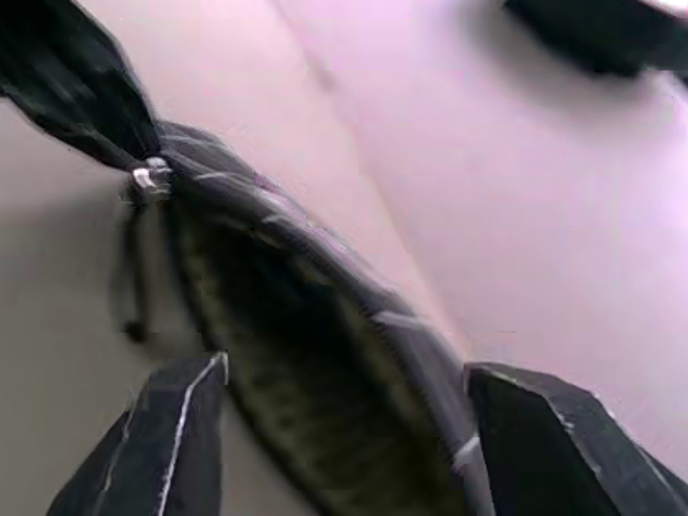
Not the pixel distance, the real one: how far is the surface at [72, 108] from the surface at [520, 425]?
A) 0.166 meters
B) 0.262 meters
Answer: A)
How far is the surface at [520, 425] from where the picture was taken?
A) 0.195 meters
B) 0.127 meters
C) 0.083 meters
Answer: C)
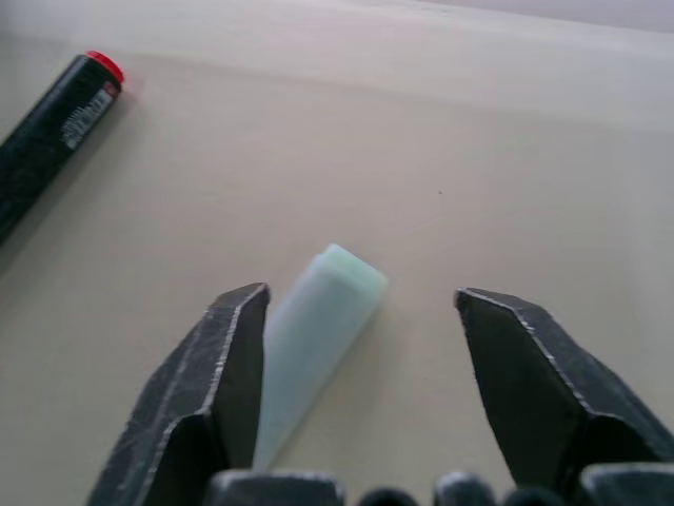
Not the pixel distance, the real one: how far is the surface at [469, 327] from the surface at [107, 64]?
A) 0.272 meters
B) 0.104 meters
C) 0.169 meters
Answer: C)
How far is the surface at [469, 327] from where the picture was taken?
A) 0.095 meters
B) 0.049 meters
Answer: A)
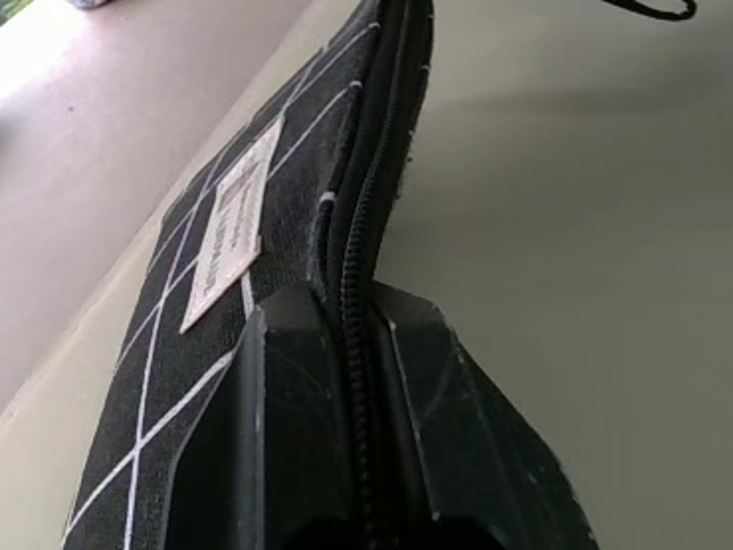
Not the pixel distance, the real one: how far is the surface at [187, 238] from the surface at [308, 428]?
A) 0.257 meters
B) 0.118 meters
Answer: B)
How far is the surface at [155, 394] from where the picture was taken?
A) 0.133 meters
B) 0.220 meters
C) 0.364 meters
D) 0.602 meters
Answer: A)
